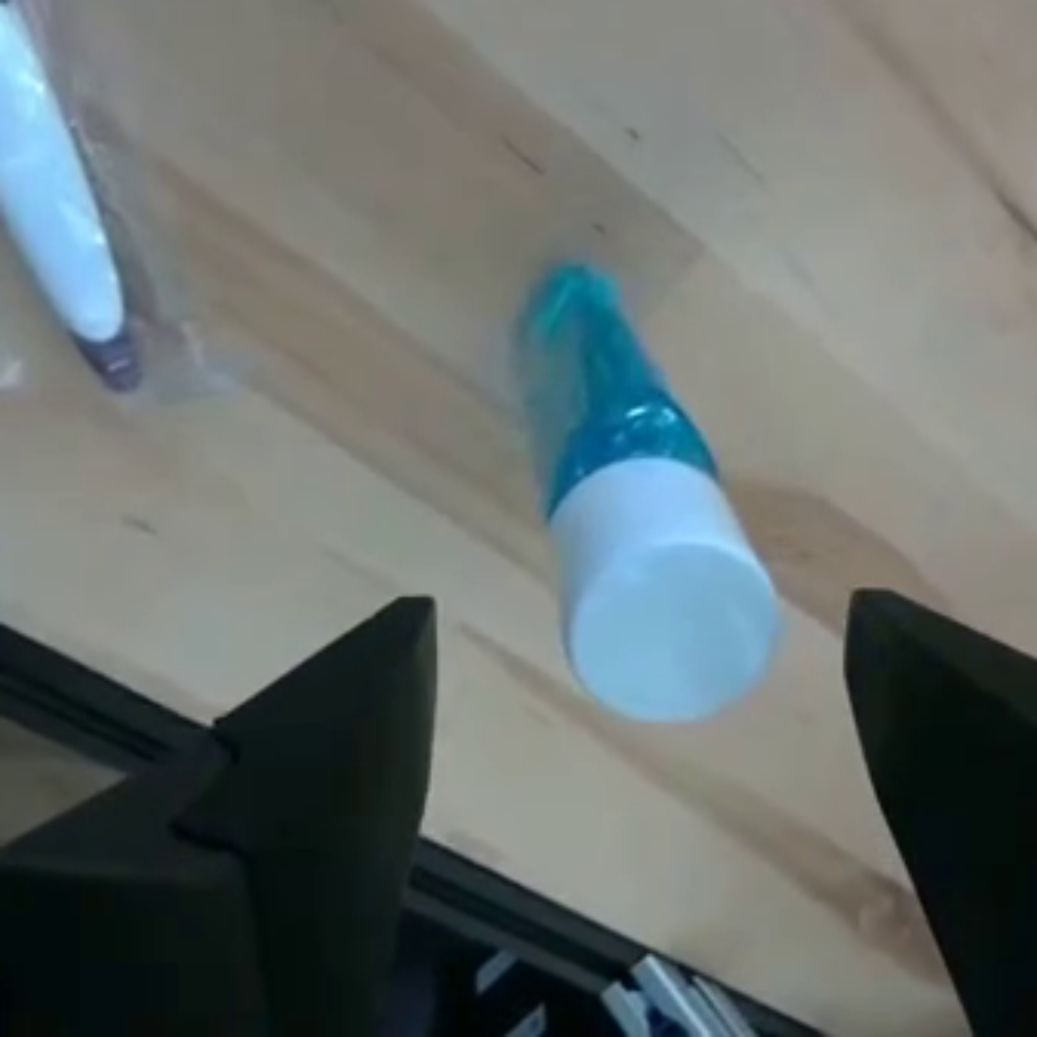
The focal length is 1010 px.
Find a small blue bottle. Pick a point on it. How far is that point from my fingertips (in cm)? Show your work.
Where the fingertips would meet: at (664, 644), depth ≈ 10.9 cm
Small blue bottle: at (620, 515), depth ≈ 10.7 cm
Ahead = object depth − fingertip depth = 10.7 − 10.9 = -0.2 cm
Right of the fingertips ≈ -0.5 cm
Down from the fingertips ≈ -1.4 cm
Total distance = √(ahead² + right² + down²) = √((-0.2)² + (-0.5)² + (-1.4)²) = 1.5 cm
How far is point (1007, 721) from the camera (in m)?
0.077
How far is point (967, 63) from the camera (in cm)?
17.2
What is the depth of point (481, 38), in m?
0.159
